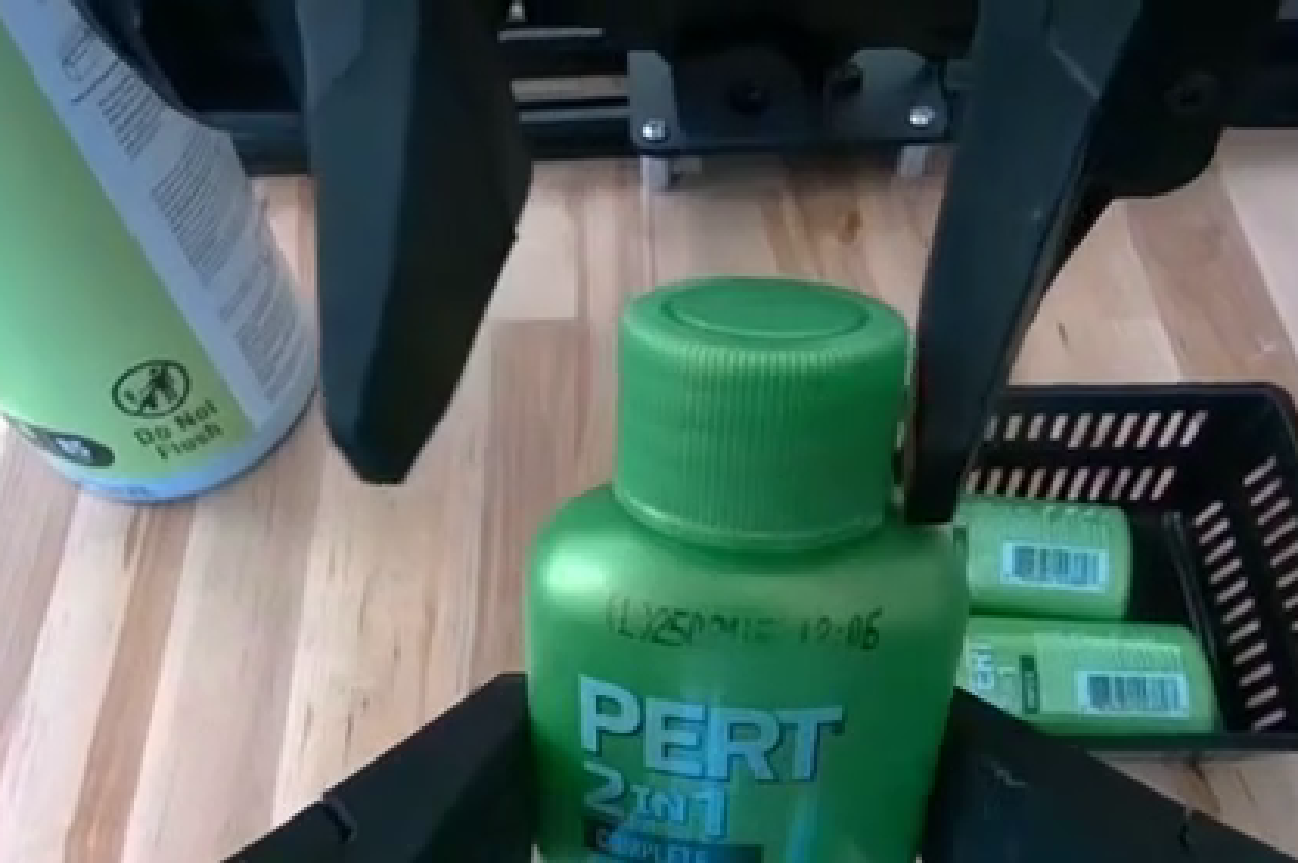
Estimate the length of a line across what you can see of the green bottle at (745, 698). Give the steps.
True size ≈ 3.8 cm
Opposite edges: (529, 698), (948, 698)
Apparent size = 948 - 529 = 419 px
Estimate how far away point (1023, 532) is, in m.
0.306
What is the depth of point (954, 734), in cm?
9.1
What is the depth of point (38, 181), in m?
0.245
